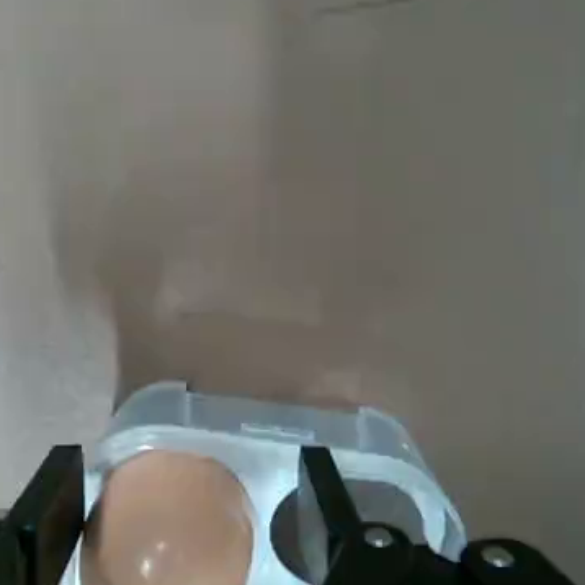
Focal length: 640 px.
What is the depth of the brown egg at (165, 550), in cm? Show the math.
Actual size ≈ 3.8 cm
Endpoints: (82, 550), (252, 550)
Size in pixels = 252 - 82 = 170 px
Depth = focal length * actual size / size in pixels = 640 * 3.8 / 170 = 14.3 cm
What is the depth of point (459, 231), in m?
0.178
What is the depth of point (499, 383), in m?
0.189
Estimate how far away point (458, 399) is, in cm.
19.1
